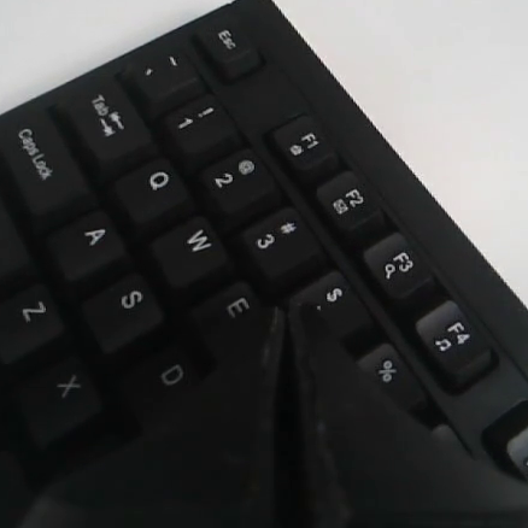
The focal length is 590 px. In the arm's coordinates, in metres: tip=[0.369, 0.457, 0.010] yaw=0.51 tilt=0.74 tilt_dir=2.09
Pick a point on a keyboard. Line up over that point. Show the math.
Keyboard: pixel (83, 241)
Spot straight below the gripper: (284, 383)
Error right in the image ≈ -0.046 m
Error up in the image ≈ 0.032 m
Image right, in the arm's axes = (cos(yaw), sin(yaw)) = (cos(0.51), sin(0.51)) = (0.873, 0.488)
Image up, in the arm's axes = (-sin(yaw), cos(yaw)) = (-0.488, 0.873)
Move = error right × image right + error up × image up = -0.046 × (0.873, 0.488) + 0.032 × (-0.488, 0.873) = (-0.056, 0.005) m
Goal = tip + move = (0.369, 0.457) + (-0.056, 0.005) = (0.313, 0.462) m
Length of the move = √((-0.056)² + 0.005²) = 0.056 m
Lined up already (within 0.02 m)? 0.056 ≥ 0.02, so no
